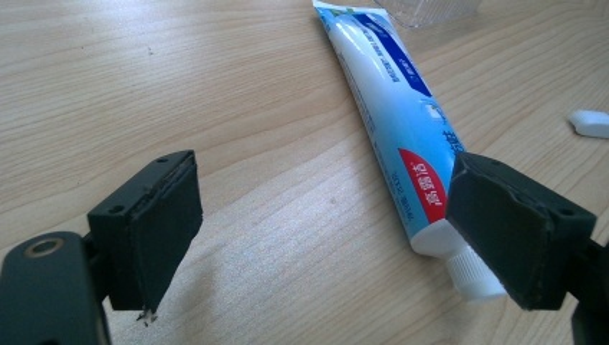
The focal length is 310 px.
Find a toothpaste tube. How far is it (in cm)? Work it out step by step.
Position in the image: (417, 145)
Edge pixels: (378, 159), (452, 129)
Apparent size = sqrt((452 - 378)^2 + (159 - 129)^2) = 80 px
Real size ≈ 3.6 cm
Distance from the camera = focal length * real size / apparent size = 310 * 3.6 / 80 = 13.9 cm
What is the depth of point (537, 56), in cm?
26.1
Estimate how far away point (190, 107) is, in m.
0.166
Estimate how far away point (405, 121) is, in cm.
14.4
